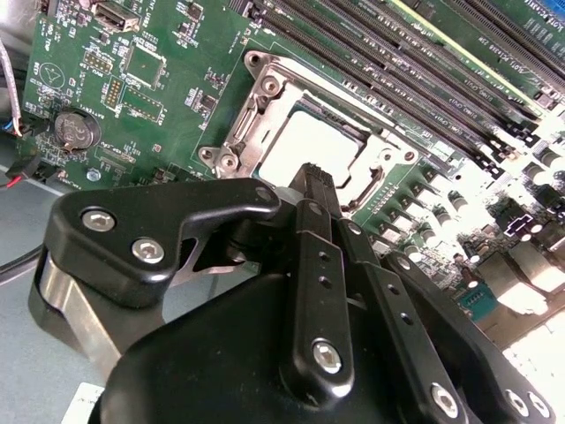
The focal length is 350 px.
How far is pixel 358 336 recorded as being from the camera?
0.08 meters

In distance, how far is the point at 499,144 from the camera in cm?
17.5

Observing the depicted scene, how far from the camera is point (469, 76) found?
0.16 meters

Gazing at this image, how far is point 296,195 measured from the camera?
14.0 cm

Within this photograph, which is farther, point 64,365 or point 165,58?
point 165,58

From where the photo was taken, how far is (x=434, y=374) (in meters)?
0.07

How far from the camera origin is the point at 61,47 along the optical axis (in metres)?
0.17

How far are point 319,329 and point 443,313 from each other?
0.05 m

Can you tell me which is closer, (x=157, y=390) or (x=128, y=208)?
(x=157, y=390)

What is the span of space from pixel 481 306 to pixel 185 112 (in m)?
0.22

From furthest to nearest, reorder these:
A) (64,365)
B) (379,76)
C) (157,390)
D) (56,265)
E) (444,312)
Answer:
(379,76), (64,365), (444,312), (56,265), (157,390)

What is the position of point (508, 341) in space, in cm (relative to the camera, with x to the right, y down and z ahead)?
(14.0, 8.1, 21.3)

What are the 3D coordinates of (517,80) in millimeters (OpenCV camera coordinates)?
(113, -62, 165)

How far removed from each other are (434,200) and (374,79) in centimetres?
7.5

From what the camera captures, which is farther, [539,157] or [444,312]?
[539,157]

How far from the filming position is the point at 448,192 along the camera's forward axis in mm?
197

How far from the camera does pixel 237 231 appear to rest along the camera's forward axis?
110 millimetres

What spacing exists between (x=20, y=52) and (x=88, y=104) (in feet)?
0.16

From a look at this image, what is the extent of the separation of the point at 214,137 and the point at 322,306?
0.13 metres

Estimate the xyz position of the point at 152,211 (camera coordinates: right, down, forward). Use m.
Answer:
(-0.032, 0.000, 0.085)

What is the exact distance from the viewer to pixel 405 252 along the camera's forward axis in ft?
0.71

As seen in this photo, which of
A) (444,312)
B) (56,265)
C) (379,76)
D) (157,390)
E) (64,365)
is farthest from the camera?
(379,76)

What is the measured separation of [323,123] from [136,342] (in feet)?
0.45
